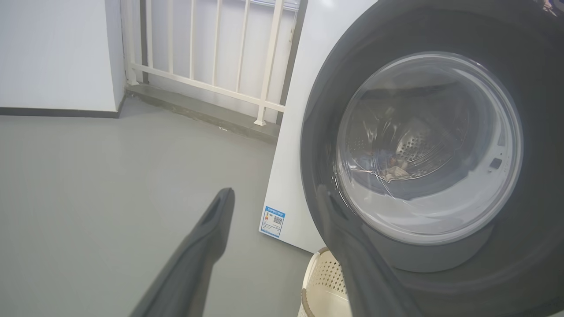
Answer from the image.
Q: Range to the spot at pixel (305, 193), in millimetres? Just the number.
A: 562
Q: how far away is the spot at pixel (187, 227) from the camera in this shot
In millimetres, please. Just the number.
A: 665
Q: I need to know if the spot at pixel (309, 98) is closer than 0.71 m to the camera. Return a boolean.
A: True
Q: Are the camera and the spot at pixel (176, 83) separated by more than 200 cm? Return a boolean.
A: False
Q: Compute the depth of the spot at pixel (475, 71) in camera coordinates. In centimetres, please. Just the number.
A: 38.6
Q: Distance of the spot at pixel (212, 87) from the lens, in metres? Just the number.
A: 1.305
